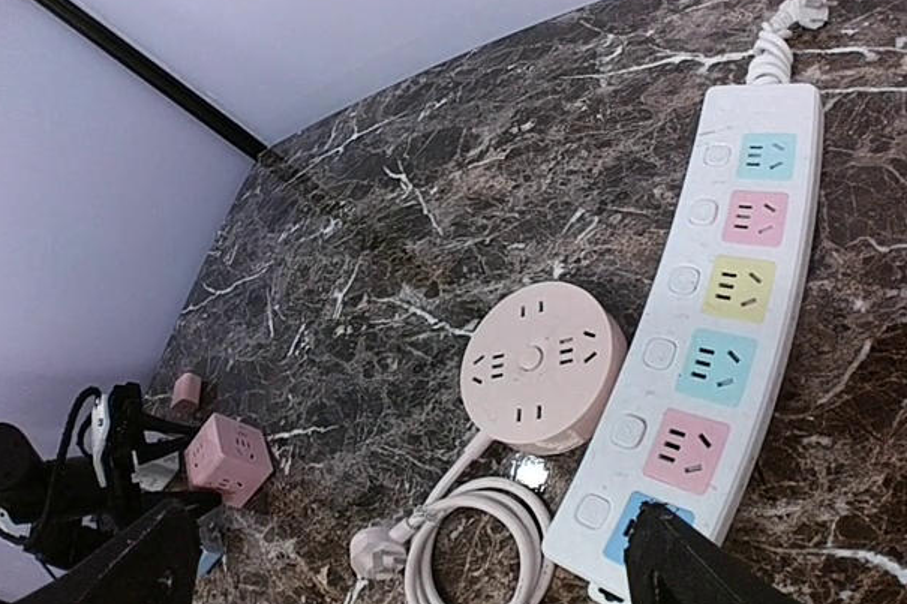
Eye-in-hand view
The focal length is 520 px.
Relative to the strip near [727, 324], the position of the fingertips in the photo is lower.
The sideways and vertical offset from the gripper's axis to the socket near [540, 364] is 7.0 cm right and 7.7 cm down.
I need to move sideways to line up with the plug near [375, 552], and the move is 2.4 cm left.
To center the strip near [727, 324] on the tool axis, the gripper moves 15.0 cm right and 2.5 cm down.
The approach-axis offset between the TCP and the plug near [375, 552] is 12.4 cm.
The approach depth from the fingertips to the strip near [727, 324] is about 12.3 cm.
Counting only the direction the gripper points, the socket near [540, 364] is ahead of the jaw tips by 17.1 cm.
